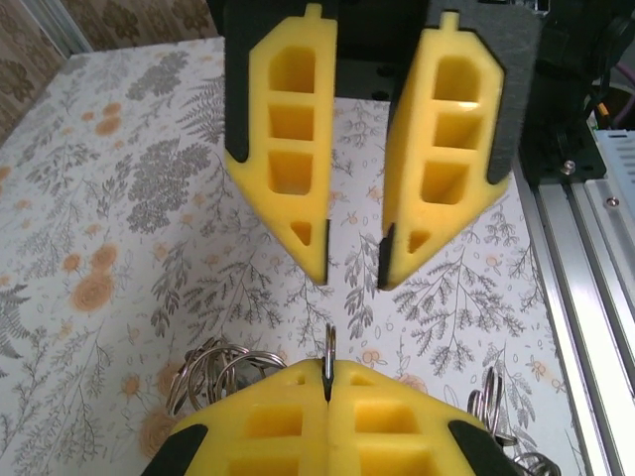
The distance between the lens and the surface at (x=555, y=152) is 39.0 centimetres.
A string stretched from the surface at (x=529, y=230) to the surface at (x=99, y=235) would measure 45.7 centimetres.
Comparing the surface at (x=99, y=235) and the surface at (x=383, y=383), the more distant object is the surface at (x=99, y=235).
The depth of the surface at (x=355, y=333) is 32.9 centimetres.
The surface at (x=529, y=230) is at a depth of 35.9 centimetres.
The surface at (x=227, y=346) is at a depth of 33.0 centimetres.
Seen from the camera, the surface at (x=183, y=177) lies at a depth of 47.4 centimetres.
